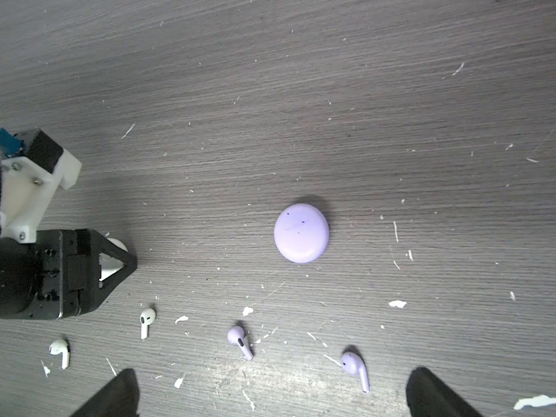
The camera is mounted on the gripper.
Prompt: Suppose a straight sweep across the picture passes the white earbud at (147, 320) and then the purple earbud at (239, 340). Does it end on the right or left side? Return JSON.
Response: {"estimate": "right"}

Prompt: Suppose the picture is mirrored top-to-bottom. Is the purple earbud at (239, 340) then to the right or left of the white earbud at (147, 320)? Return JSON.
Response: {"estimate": "right"}

